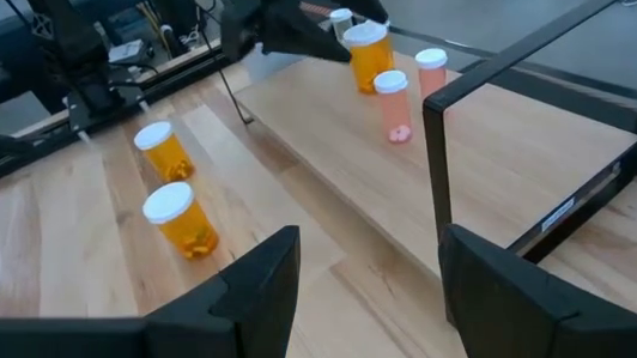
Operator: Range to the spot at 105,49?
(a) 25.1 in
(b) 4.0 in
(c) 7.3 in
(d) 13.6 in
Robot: (a) 25.1 in
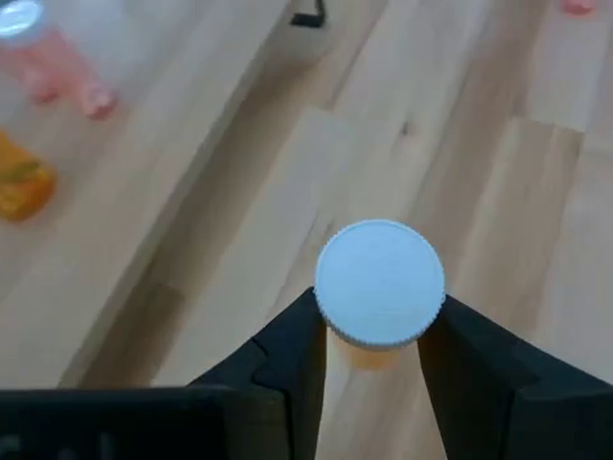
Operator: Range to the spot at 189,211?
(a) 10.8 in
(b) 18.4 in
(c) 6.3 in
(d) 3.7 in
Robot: (a) 10.8 in
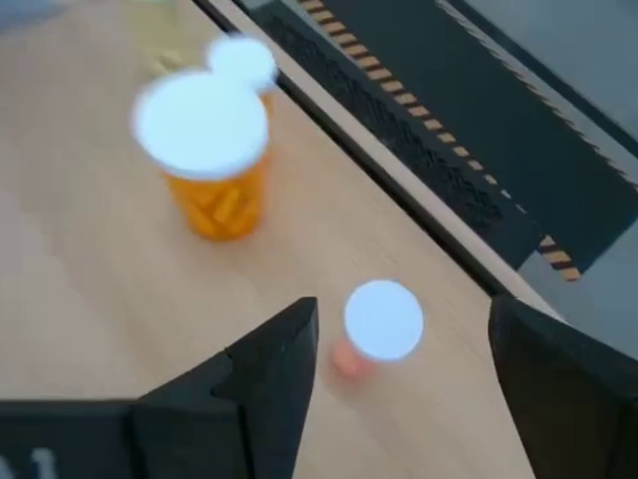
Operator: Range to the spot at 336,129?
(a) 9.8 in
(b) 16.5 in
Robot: (a) 9.8 in
